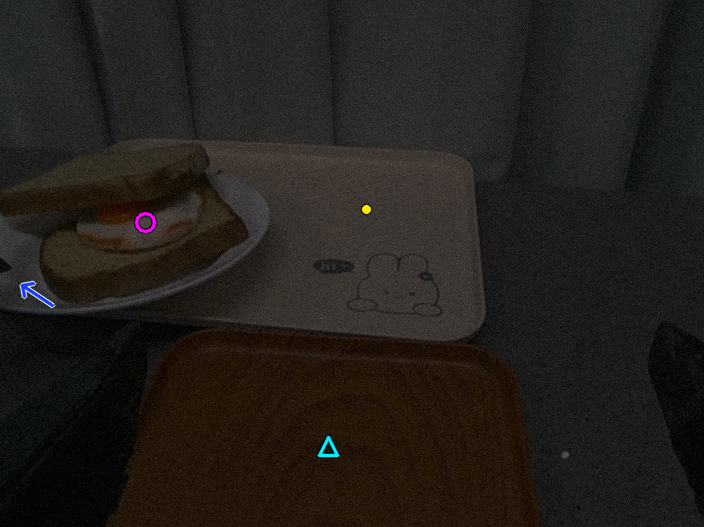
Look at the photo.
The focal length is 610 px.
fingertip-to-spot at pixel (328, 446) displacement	left by 1.3cm, down by 22.1cm and forward by 15.1cm
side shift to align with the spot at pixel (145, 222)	left by 14.0cm
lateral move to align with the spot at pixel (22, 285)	left by 24.1cm
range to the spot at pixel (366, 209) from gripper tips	44.6cm
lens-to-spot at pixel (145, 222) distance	41.9cm
